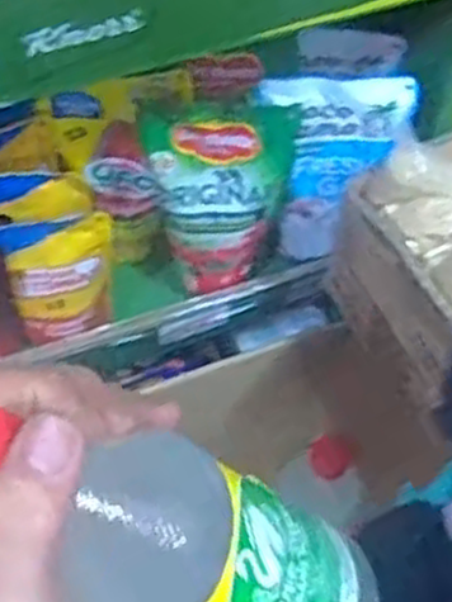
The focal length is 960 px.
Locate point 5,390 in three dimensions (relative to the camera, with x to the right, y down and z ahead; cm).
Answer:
(-6.3, 2.6, 28.1)

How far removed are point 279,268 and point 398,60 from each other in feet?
0.59

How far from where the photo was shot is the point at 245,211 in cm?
59.2

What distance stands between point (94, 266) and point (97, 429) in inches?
11.88

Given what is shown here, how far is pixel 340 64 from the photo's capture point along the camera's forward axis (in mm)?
594

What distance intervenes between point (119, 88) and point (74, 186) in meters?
0.07

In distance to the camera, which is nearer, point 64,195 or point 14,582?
point 14,582

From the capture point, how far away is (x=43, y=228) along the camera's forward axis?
1.779 ft

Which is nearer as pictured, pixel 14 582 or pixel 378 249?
pixel 14 582

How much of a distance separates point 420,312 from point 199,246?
0.537 ft

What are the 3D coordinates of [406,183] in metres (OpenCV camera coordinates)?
(0.105, -0.068, 0.551)

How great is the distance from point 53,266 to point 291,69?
0.633 feet

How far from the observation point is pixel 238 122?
1.743ft

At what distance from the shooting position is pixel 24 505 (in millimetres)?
243

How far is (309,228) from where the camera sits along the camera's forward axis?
2.126ft

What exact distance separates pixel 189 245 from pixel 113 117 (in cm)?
9.8

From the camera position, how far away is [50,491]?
0.24 metres

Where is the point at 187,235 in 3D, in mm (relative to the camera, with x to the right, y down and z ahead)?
(-25, -43, 615)

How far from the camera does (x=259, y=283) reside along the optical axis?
0.66 m

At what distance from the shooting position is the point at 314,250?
0.66 metres
